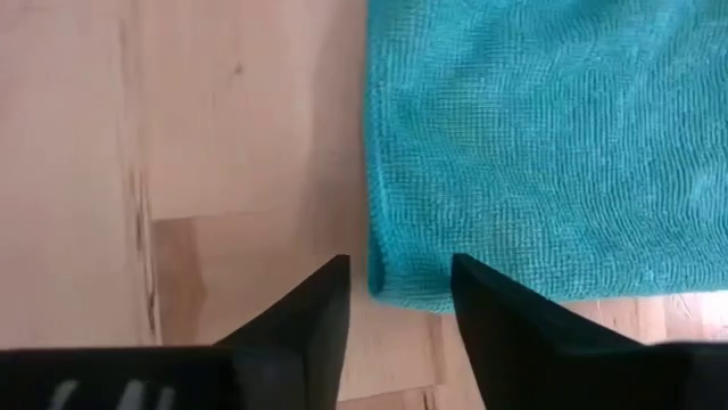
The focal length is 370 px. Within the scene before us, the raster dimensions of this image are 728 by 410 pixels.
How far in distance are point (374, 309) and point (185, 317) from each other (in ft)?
0.191

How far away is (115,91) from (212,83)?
28 mm

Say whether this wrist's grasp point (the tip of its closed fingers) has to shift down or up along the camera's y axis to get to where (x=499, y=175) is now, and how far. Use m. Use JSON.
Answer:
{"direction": "up", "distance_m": 0.029}

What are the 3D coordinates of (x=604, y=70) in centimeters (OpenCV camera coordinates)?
(8.4, -4.8, 12.9)

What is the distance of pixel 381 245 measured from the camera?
115mm

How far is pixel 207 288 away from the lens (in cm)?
11.2

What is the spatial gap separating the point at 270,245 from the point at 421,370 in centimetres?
6.5

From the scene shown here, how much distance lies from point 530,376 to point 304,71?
103 millimetres

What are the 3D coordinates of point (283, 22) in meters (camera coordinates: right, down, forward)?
(-0.027, -0.059, 0.117)

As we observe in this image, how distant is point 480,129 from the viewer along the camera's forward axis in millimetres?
123

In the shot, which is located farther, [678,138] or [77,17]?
[678,138]

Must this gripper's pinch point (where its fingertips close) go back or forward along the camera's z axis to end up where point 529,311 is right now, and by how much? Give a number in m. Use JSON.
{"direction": "back", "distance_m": 0.040}

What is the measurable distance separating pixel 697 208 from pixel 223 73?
0.557 ft

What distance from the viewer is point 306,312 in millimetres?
70

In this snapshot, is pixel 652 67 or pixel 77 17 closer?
pixel 77 17

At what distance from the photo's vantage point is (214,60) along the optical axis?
114mm

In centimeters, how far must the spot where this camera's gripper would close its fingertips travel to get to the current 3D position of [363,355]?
3.4

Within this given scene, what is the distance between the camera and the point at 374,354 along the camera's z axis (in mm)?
120

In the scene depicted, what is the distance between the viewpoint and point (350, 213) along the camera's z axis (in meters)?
0.120

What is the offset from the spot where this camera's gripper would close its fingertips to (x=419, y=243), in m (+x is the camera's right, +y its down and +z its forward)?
(0.006, -0.007, 0.009)

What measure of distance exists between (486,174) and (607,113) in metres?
0.052

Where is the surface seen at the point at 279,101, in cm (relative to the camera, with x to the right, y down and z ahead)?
(-2.8, -3.3, 11.7)

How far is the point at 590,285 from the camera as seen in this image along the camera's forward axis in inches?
4.91

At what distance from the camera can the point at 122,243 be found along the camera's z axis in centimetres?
10.9
